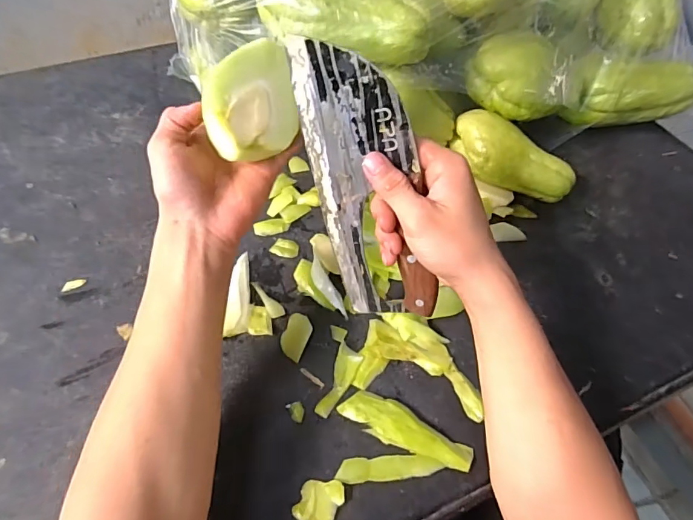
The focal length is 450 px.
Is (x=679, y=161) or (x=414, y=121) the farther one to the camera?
(x=679, y=161)

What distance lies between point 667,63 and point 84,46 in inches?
54.36

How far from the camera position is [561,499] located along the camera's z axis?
309 mm

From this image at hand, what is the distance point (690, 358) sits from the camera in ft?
1.387

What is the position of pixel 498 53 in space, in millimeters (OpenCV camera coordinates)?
(165, -224, 487)

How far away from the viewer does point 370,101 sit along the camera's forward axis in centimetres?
30.8

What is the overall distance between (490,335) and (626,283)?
237mm

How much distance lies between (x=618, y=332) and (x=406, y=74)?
1.084 feet

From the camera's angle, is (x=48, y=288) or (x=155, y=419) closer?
(x=155, y=419)

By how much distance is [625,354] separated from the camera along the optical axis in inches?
16.60

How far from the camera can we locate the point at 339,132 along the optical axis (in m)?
0.326

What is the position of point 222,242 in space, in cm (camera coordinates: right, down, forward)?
(-9.3, -1.3, 33.9)

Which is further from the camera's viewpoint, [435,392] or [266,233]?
[266,233]

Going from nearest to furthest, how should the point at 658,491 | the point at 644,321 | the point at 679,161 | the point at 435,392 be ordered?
the point at 435,392, the point at 644,321, the point at 679,161, the point at 658,491

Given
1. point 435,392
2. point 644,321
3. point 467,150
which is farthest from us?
point 467,150

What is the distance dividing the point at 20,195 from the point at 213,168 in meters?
0.328

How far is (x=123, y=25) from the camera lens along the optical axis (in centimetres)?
127.1

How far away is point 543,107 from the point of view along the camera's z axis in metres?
0.511

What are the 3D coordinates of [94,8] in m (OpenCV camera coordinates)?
(-0.686, -0.685, 1.226)

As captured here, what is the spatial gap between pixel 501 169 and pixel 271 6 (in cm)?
29.1

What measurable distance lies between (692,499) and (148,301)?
1095 mm

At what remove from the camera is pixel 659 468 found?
0.938 metres

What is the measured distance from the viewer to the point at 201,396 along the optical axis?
301 mm
